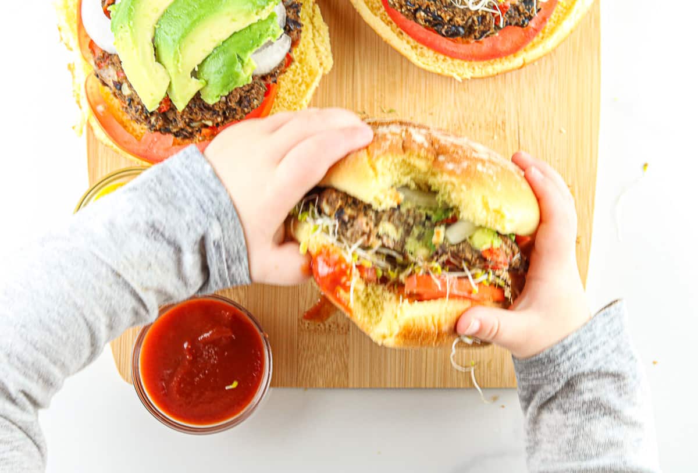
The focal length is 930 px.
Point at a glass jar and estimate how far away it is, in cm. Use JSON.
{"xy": [217, 425], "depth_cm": 45.3}
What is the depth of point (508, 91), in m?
0.482
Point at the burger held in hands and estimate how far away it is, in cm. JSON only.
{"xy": [417, 234], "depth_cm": 40.0}
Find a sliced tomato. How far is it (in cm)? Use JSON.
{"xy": [153, 140], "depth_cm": 47.2}
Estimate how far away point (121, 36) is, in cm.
42.2
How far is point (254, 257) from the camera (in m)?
0.410
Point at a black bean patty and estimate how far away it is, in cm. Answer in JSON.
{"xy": [404, 230], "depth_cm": 39.8}
